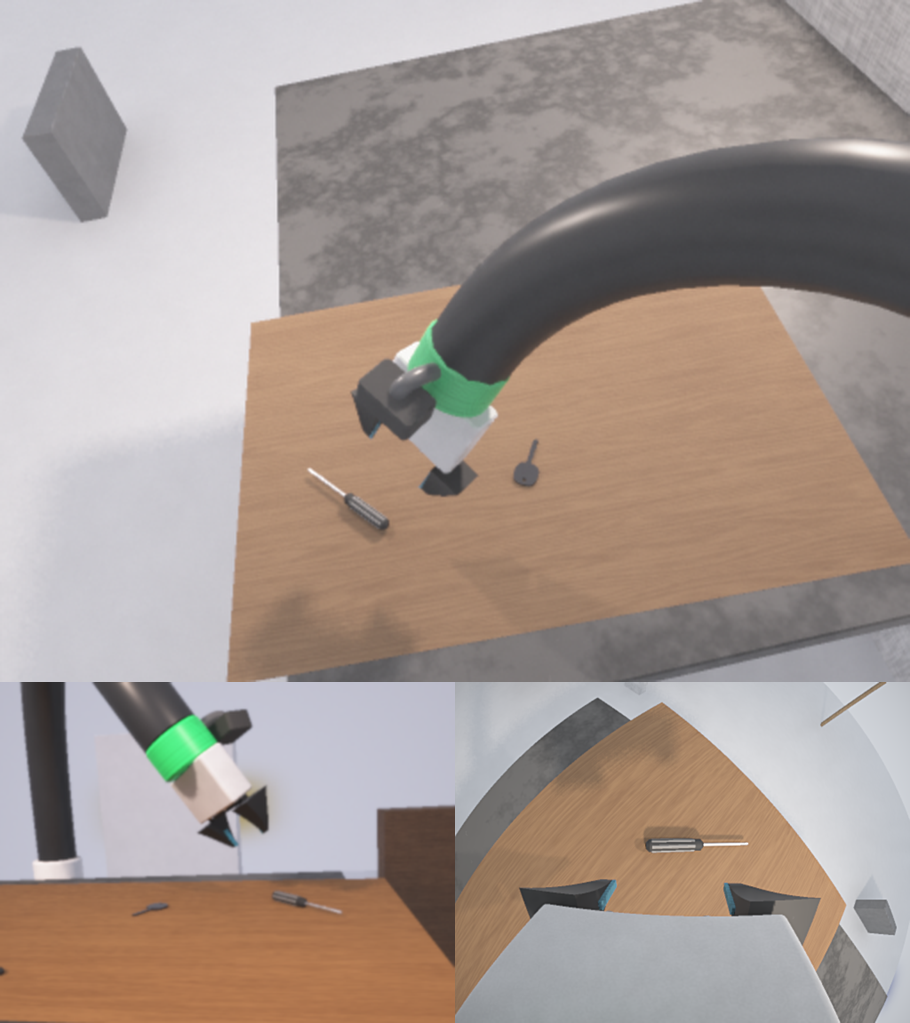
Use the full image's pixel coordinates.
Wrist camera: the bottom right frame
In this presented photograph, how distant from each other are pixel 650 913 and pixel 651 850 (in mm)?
59

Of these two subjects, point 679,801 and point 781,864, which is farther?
point 781,864

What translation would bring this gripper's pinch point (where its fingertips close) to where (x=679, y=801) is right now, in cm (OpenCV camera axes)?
(0.4, -7.1, 9.7)

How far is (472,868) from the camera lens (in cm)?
14.2

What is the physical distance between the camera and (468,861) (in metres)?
0.141

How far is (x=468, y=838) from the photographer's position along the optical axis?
0.472 feet

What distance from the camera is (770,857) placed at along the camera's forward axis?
0.243 m

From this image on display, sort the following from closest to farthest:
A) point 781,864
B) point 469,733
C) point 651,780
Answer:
point 651,780, point 781,864, point 469,733

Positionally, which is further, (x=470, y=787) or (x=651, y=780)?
(x=470, y=787)

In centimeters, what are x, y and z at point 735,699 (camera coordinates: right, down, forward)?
(44.9, -130.1, 147.0)

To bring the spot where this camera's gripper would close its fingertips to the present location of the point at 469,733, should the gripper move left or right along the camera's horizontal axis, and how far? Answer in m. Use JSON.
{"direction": "left", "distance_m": 1.470}

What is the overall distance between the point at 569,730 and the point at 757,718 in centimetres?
181.6

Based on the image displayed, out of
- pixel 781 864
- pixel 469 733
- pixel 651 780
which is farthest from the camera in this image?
pixel 469 733

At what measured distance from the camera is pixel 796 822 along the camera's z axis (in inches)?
56.85

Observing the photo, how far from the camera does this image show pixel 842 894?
1546 millimetres

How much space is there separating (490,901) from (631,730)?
0.235 metres

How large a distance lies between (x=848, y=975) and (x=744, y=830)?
0.361m

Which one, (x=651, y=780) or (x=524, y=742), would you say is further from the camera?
(x=524, y=742)

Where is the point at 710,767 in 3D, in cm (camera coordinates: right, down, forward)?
(3.2, -9.8, 23.5)

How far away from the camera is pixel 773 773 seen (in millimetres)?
1443

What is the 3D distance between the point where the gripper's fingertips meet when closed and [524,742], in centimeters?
143.0

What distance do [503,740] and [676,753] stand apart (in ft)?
4.683

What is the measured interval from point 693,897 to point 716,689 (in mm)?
1883

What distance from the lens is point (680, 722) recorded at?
0.233m

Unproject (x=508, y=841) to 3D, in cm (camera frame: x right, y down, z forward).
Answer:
(-16.8, -1.1, 15.9)

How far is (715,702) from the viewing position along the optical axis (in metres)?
1.395
